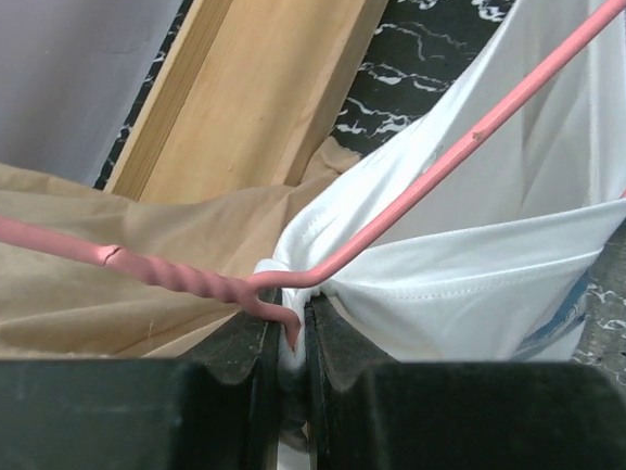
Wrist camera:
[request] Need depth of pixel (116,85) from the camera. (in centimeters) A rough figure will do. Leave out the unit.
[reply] 61
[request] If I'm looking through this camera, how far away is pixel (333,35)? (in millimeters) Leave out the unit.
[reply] 519
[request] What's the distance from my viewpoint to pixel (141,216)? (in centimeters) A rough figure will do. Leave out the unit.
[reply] 41
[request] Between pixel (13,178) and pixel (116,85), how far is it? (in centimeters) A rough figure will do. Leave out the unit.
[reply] 26
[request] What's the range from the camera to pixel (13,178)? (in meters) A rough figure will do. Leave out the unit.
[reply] 0.40
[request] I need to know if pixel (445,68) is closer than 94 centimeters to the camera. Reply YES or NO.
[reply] YES.
